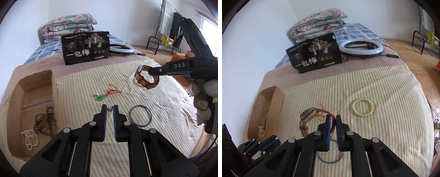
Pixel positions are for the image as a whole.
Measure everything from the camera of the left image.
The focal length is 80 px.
Q: When you look at this photo, can you tell me which of the two, the black printed bag @ <86, 47> or pixel <150, 73>, is positioned farther away from the camera that took it?
A: the black printed bag @ <86, 47>
Q: depth of the green pendant @ <101, 98>
Roughly is fine.
A: 25 cm
Q: The striped blanket @ <163, 109> and the folded floral quilt @ <68, 27>: which is further from the camera?
A: the folded floral quilt
Q: Depth to pixel <71, 38>, please. Roughly is fine.
A: 30 cm
Q: closer one? the small silvery bead @ <109, 109> / pixel <162, 125>
A: the small silvery bead @ <109, 109>
